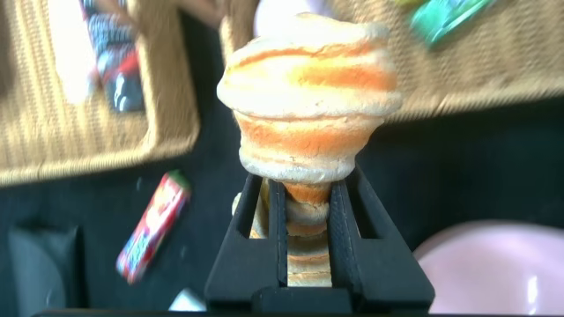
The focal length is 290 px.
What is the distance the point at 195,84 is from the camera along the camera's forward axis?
0.957 ft

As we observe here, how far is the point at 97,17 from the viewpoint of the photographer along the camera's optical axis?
0.259 meters

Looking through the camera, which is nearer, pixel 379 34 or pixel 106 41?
pixel 379 34

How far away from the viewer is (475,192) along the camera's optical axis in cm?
23.7

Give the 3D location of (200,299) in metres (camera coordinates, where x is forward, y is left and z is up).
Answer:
(0.319, 0.089, -0.155)

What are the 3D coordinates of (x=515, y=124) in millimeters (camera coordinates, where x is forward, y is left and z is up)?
(224, -186, 29)

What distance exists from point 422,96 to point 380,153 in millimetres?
58

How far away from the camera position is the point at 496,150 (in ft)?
0.752

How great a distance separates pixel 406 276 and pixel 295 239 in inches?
1.93

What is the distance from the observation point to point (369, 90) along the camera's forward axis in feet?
0.266

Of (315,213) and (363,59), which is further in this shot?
(315,213)

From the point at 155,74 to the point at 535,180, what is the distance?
0.316 meters

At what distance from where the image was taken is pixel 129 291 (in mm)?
348

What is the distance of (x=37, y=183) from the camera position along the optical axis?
1.223 feet

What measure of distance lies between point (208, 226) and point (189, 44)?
0.625ft

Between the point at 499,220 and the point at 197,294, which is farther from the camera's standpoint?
the point at 197,294

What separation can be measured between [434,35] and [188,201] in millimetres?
272

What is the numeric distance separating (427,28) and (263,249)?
0.219 meters

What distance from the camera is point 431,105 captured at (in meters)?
0.215

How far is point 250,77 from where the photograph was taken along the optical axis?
8.5cm

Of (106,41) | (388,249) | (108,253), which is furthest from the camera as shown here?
(108,253)

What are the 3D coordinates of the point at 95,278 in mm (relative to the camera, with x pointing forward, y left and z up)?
(360, 235, -149)

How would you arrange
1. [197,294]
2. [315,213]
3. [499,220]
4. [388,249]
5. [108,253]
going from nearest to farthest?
[388,249], [315,213], [499,220], [197,294], [108,253]
